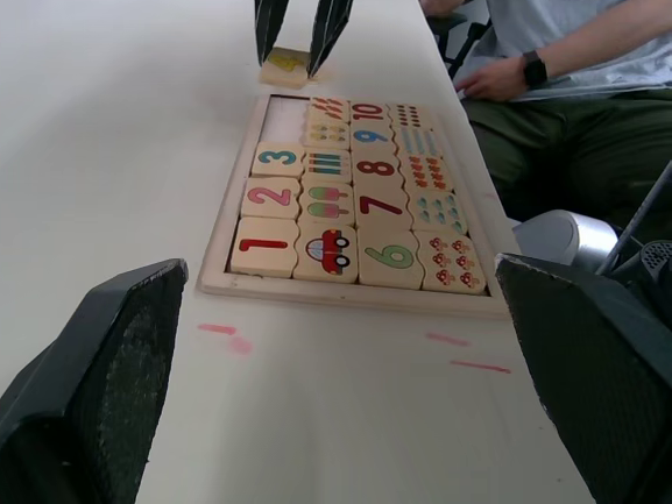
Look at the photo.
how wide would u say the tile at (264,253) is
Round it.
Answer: 0.03 meters
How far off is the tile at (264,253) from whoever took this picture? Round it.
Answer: 0.20 meters
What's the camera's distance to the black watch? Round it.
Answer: 0.89 meters
